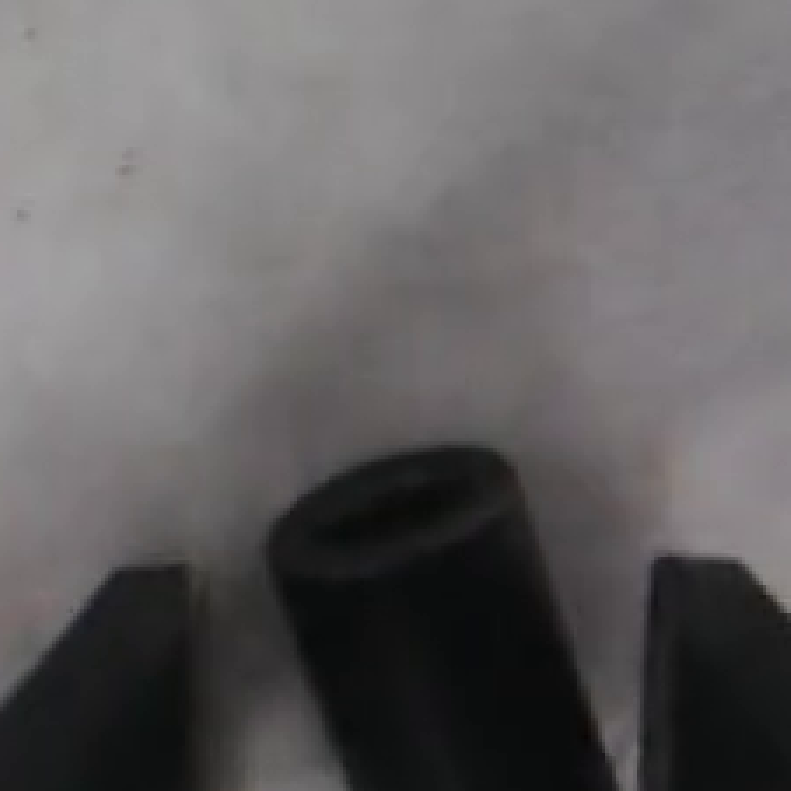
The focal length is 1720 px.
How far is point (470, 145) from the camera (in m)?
0.13
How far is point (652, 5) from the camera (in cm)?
12.9
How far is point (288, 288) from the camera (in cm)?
12.5
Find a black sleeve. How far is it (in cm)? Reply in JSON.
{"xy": [453, 729], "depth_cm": 11.6}
